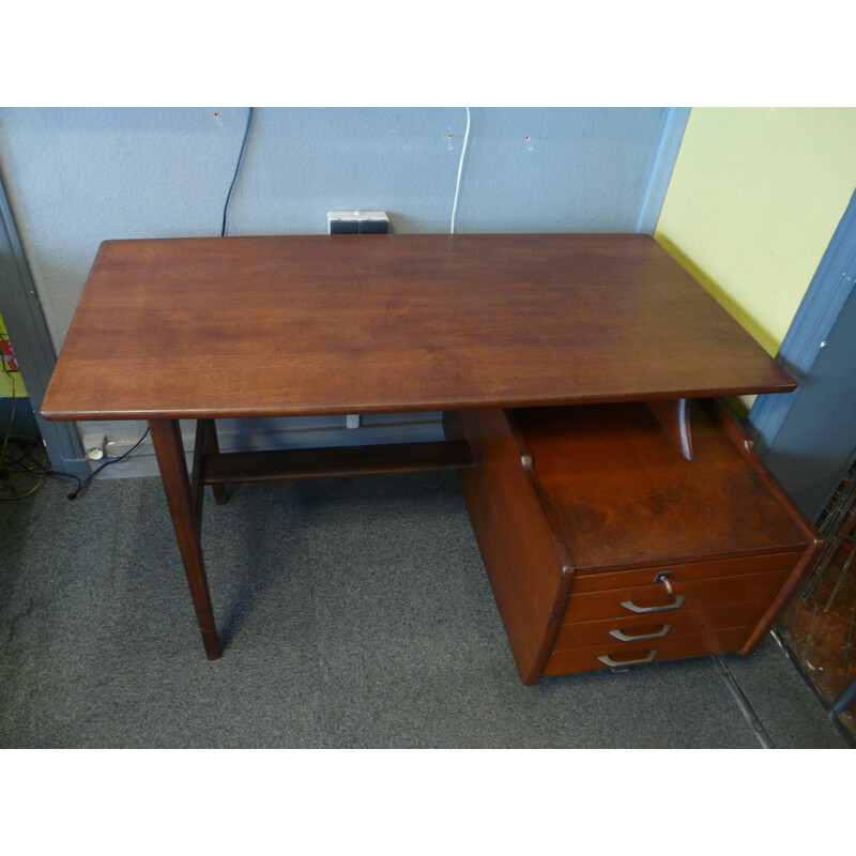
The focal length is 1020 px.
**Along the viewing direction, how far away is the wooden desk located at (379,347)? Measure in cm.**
192.4 cm

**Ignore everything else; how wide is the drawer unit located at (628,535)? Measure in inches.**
20.3 in

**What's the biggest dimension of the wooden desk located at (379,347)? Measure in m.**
1.332 m

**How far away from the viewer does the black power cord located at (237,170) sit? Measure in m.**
2.253 m

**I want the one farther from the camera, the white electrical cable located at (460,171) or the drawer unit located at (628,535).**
the white electrical cable

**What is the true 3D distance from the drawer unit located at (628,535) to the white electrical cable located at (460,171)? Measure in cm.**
94.0 cm

